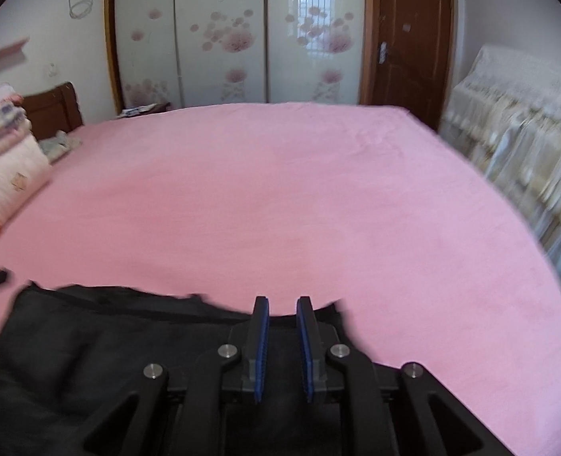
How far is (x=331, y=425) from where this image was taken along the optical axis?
0.142 meters

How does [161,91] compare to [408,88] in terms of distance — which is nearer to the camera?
[161,91]

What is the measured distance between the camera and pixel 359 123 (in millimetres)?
825

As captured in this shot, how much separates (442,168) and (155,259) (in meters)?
0.683

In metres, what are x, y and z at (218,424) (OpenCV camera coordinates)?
(-0.016, 0.051, 0.047)

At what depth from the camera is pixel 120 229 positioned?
0.384 m

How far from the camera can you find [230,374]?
6.9 cm

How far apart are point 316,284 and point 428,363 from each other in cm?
16.6

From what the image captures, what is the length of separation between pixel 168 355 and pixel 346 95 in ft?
6.265

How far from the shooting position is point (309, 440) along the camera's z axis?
13.4 centimetres

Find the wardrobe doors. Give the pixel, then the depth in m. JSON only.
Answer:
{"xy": [237, 37], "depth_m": 1.363}

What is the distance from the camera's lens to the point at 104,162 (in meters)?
0.669

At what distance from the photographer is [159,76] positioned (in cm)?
155.9

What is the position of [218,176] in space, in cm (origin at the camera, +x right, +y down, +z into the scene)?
(-13.5, -11.2, 51.1)

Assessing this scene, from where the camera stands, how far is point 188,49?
55.74 inches

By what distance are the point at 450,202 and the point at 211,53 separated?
6.071ft

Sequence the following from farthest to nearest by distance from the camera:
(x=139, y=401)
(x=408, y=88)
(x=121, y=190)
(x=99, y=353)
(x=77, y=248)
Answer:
(x=408, y=88) > (x=121, y=190) > (x=77, y=248) > (x=99, y=353) > (x=139, y=401)

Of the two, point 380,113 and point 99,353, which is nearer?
point 99,353
